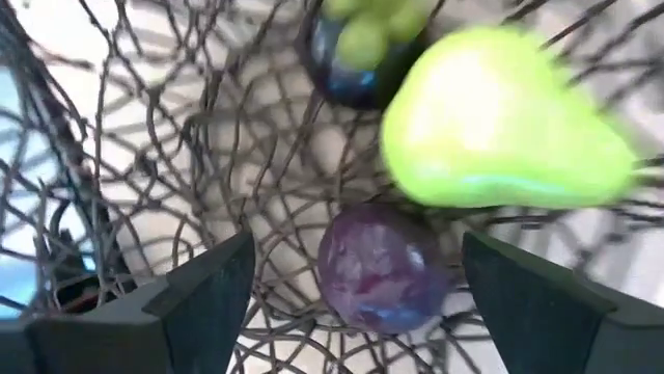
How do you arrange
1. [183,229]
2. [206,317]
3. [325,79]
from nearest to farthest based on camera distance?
1. [206,317]
2. [325,79]
3. [183,229]

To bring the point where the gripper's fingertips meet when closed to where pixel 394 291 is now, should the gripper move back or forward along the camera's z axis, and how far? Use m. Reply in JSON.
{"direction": "forward", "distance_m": 0.035}

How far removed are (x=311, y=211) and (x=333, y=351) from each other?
92 mm

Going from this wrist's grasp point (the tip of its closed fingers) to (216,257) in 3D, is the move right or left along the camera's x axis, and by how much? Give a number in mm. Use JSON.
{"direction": "left", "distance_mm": 39}

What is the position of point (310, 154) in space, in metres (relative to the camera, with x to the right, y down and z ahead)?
(-0.013, -0.019, 0.215)

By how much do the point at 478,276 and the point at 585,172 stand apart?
0.05 metres

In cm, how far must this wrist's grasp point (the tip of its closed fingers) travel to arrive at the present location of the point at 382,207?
5.5

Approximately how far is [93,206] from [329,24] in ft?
0.80

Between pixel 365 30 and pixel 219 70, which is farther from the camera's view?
pixel 219 70

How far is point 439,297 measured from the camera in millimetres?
147

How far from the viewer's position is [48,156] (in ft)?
0.91

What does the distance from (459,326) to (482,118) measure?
0.13m

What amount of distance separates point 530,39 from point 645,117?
0.312 feet

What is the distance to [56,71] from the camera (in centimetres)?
27.3

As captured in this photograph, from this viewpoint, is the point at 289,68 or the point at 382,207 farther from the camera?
the point at 289,68

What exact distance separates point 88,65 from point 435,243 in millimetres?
286

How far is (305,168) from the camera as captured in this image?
0.713 feet

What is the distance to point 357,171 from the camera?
0.678ft

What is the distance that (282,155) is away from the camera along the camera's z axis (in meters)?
0.22

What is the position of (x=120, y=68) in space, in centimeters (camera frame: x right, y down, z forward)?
(-15.5, -8.5, 24.5)

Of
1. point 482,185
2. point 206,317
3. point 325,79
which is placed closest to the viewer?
point 206,317

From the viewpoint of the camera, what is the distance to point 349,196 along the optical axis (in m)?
0.21

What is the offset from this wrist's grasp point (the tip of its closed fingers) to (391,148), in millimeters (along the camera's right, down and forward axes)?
(14, -33, 25)

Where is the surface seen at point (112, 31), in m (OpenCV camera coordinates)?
(-0.162, -0.113, 0.246)

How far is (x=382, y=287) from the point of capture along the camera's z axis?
0.15 meters

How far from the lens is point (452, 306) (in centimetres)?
19.5

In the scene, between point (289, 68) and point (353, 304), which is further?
point (289, 68)
